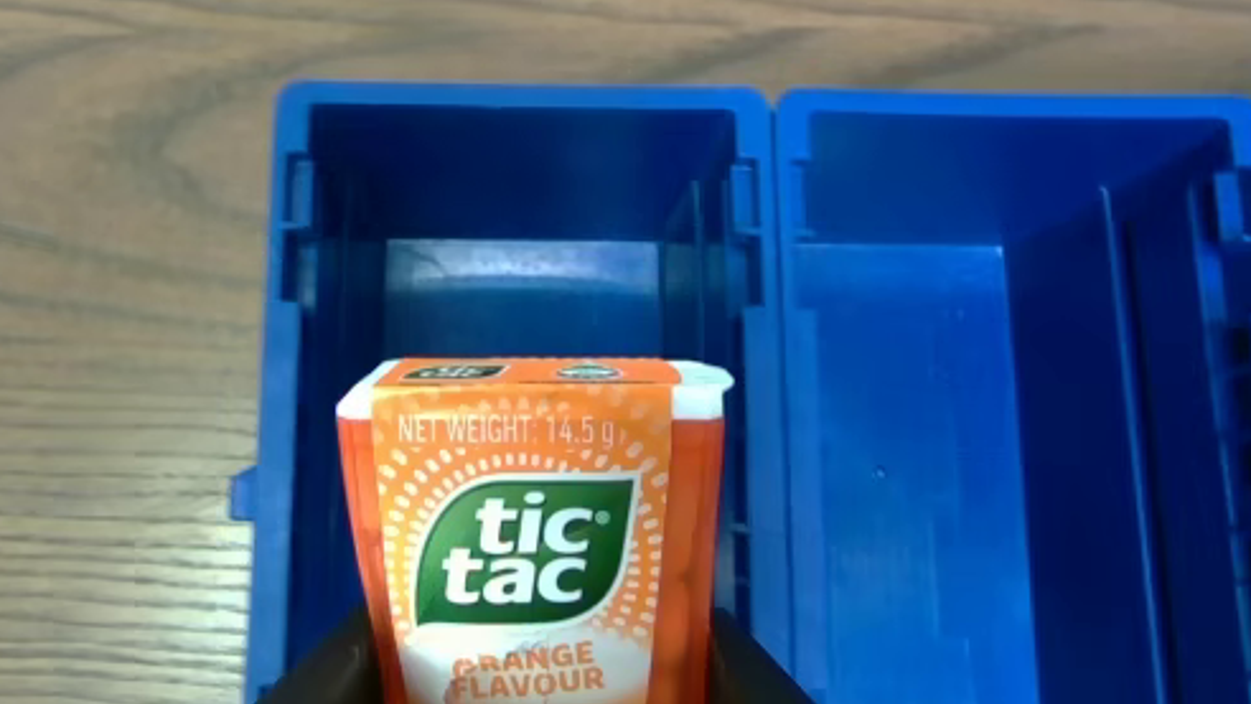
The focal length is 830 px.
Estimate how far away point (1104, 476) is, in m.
0.20
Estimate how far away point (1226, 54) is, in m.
0.25
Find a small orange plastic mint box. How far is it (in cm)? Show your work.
Location: (532, 466)
Opposite edges: (364, 584), (710, 584)
Span in pixels = 710 − 364 = 346 px
True span ≈ 3.2 cm
Distance = focal length × true span ÷ span in pixels = 830 × 3.2 ÷ 346 = 7.7 cm
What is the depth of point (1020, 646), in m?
0.22
